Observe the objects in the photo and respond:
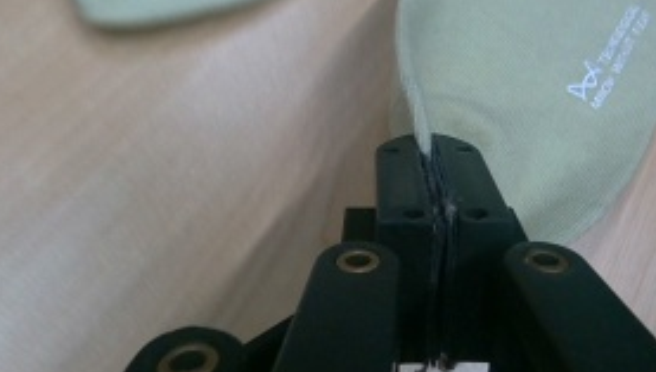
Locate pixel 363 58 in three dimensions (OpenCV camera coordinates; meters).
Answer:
(0.010, -0.036, 0.143)

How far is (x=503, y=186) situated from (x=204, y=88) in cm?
7.8

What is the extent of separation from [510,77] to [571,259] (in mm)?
73

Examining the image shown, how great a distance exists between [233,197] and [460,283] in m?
0.065

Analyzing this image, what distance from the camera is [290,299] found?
11.8 cm

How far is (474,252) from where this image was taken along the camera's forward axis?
3.01 inches

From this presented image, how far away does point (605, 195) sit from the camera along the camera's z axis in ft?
0.397

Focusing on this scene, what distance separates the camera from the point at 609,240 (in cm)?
12.9

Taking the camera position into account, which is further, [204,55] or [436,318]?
[204,55]

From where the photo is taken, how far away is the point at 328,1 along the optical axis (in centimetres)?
14.9

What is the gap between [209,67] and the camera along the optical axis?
137 mm

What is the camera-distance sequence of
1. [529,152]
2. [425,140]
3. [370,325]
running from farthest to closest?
[529,152] → [425,140] → [370,325]

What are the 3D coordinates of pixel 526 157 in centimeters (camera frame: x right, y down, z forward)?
(4.7, -0.7, 11.9)

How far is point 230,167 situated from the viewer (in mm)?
128

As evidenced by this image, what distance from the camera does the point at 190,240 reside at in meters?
0.121

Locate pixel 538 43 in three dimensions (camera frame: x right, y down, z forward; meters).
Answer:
(0.059, -0.039, 0.137)

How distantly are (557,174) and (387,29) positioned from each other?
0.064 m

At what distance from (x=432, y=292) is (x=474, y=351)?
0.011 metres

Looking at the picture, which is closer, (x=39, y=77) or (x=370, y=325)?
(x=370, y=325)

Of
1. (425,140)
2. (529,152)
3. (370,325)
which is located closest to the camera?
(370,325)

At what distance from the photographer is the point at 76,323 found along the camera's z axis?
11.2 cm

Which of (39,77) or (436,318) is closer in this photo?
(436,318)
